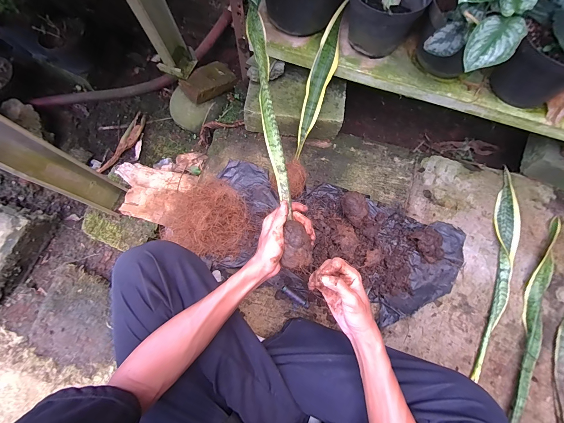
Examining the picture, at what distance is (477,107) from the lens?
2.008 feet

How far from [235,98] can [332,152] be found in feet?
1.150

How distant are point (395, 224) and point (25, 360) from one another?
37.00 inches

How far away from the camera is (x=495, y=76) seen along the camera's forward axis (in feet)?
1.979

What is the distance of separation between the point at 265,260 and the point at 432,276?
45.1cm

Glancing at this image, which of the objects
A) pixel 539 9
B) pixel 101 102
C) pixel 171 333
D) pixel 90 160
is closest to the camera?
pixel 171 333

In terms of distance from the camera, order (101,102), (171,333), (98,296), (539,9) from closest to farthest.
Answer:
(171,333)
(539,9)
(98,296)
(101,102)

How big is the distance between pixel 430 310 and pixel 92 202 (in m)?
0.853

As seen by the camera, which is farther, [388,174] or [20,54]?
[20,54]

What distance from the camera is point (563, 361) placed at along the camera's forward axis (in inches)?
22.78

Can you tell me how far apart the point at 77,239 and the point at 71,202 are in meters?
0.122

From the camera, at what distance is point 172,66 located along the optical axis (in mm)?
725

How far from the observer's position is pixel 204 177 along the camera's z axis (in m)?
0.726

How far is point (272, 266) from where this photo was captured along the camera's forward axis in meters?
0.419

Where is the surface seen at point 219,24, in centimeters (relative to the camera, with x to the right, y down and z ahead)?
(-21.3, -63.3, 90.8)

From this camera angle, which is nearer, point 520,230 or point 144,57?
point 520,230

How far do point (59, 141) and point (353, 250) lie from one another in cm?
95.5

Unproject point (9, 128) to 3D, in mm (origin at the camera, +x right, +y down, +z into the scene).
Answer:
(-453, -139, 445)

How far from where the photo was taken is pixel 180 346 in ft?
1.255

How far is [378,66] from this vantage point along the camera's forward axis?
64.3 cm

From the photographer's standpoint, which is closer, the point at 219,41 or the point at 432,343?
the point at 432,343

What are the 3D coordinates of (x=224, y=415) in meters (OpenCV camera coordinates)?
(-0.094, 0.332, 0.435)

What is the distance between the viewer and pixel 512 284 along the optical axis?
2.076ft
